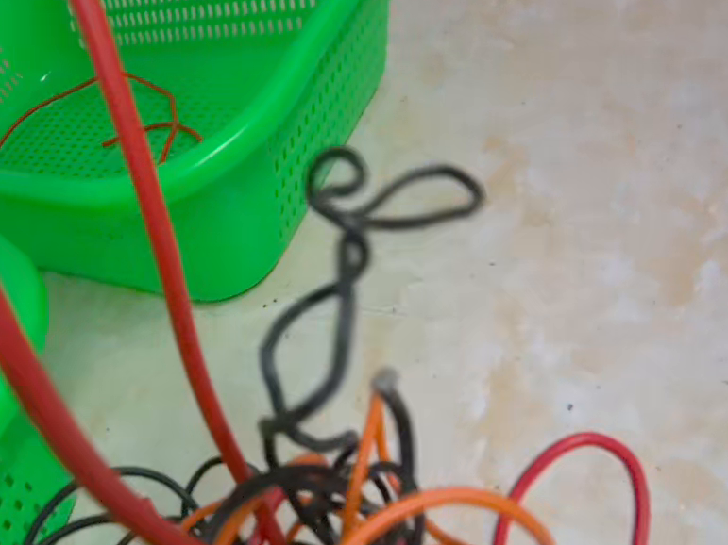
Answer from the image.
| pixel 636,417 z-depth (centimetres) | 23.9 |
| pixel 337,7 z-depth (centimetres) | 26.8 |
| pixel 23,357 z-depth (centimetres) | 5.9 |
| pixel 550,11 z-depth (centimetres) | 42.0 |
| pixel 553,347 z-depth (centimetres) | 26.4 |
